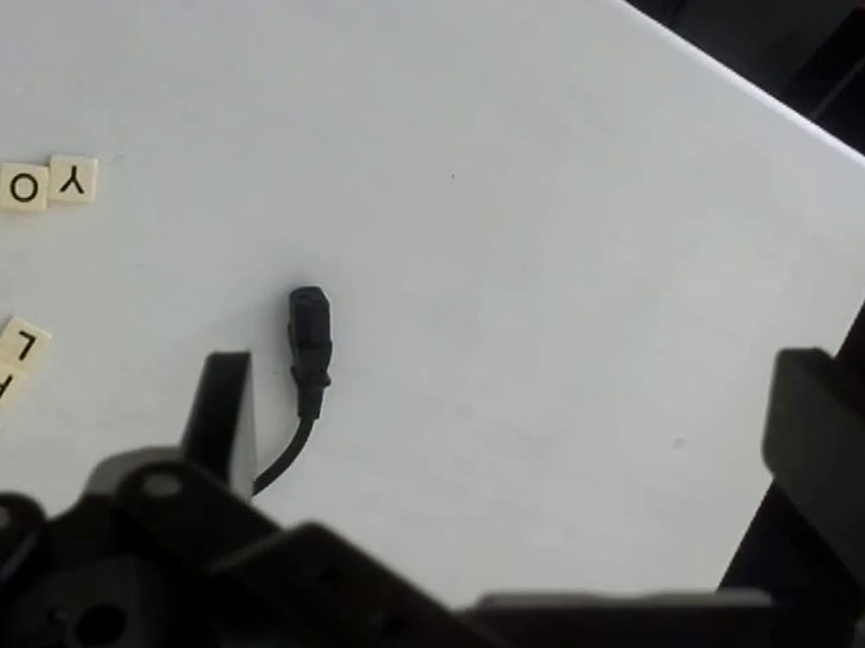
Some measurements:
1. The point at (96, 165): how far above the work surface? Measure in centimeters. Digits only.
0.0
